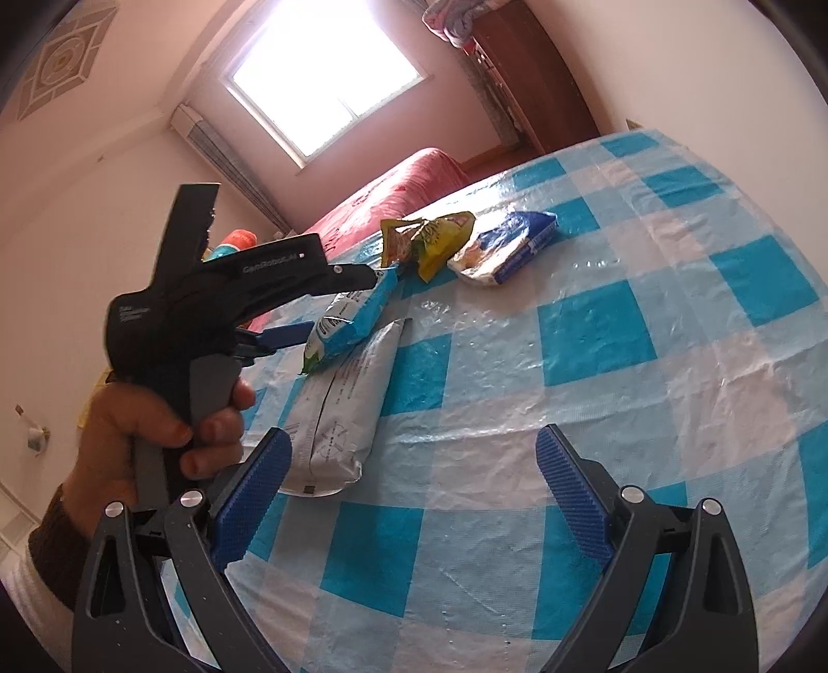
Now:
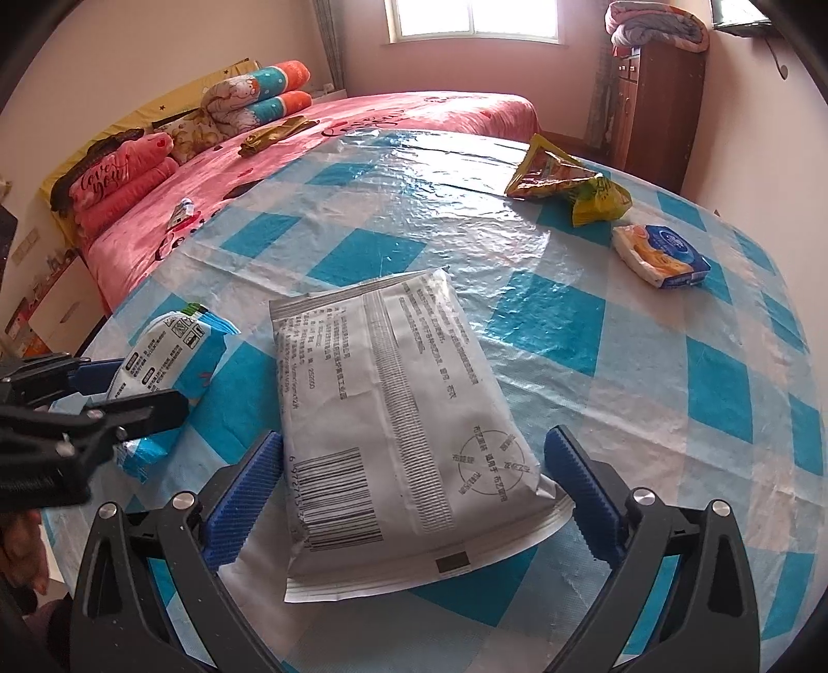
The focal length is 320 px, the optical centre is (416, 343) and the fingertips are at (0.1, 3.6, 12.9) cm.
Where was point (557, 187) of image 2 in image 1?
[403, 259]
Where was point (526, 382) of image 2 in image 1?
[392, 438]
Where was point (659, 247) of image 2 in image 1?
[491, 245]
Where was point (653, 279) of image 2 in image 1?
[488, 281]
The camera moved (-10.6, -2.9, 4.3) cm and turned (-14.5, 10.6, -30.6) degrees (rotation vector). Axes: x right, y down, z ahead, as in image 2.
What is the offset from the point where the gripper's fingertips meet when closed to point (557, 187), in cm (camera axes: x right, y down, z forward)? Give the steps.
In image 1: (403, 259)
Lens distortion: too large to triangulate
Depth by eye ≈ 19.8 cm
Right of the camera ≈ 10.3 cm
Down from the camera ≈ -11.4 cm
Offset = (right, down, depth) − fingertips = (10.3, -11.4, 19.8) − (0.1, 3.6, 12.9) = (10.2, -15.0, 6.9) cm
Between the fingers? no
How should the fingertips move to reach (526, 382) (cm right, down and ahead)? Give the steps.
In image 1: (392, 438)
Lens distortion: small
With the camera's turn undone = (392, 438) rotated by (14.5, -10.6, 30.6) degrees = (310, 319)
Disparity in x = 310 − 526 = -216 px
Pixels from centre = 310 − 416 = -106 px
Depth = (focal length × move right − pixels from centre × move ahead) ÷ disparity = (320 × (-10.6) − (-106) × 4.3) ÷ (-216) = (-3392 − (-455.8)) ÷ (-216) = -2936.2 ÷ (-216) = 13.6 cm
Right of the camera ≈ 4.9 cm
Down from the camera ≈ 1.8 cm
Offset = (right, down, depth) − fingertips = (4.9, 1.8, 13.6) − (0.1, 3.6, 12.9) = (4.8, -1.8, 0.7) cm
Between the fingers? maybe
